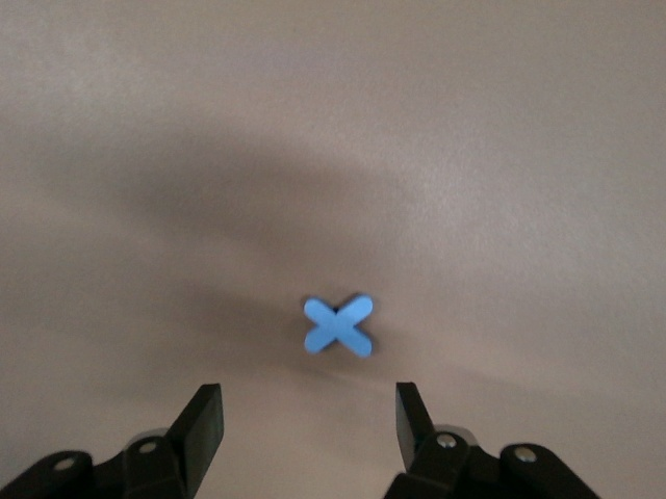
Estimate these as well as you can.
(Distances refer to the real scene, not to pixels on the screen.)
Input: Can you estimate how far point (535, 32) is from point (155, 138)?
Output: 17.5 centimetres
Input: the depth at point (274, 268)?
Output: 19.2 centimetres
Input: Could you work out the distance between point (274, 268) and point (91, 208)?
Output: 9.1 centimetres
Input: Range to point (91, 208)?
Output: 18.8 centimetres
